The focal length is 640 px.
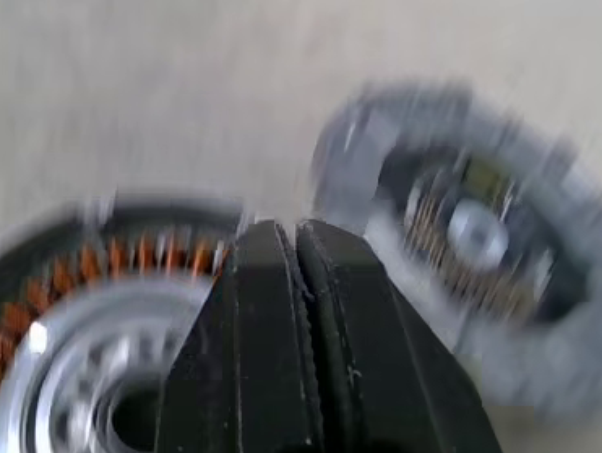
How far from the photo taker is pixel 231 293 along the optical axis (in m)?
0.074

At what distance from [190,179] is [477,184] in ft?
0.249

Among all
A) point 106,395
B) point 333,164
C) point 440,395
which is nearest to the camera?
point 440,395

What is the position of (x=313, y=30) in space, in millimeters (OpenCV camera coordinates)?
(4, -63, 205)

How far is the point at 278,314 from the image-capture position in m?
0.071

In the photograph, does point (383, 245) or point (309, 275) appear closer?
point (309, 275)

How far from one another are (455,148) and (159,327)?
9.3cm

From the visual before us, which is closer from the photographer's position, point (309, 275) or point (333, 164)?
point (309, 275)

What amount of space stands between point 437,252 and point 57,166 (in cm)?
10.0

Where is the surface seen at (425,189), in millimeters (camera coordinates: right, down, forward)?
(31, -10, 167)

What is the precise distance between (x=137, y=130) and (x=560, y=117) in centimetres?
12.8

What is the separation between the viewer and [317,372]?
7.0cm

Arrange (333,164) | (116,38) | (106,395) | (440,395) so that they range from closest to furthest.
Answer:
(440,395) → (106,395) → (333,164) → (116,38)

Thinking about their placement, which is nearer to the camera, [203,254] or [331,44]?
[203,254]

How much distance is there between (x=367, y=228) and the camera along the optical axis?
0.146 m

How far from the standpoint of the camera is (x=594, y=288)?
0.558 feet

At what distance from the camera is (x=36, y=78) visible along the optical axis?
0.581 feet

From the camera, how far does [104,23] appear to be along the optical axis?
191mm

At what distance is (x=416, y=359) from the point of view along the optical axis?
0.069m

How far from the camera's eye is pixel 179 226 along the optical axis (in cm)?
13.9

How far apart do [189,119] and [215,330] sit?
0.395ft

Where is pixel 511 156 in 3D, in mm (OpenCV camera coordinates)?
(57, -19, 183)

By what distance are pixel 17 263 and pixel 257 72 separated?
0.319 feet
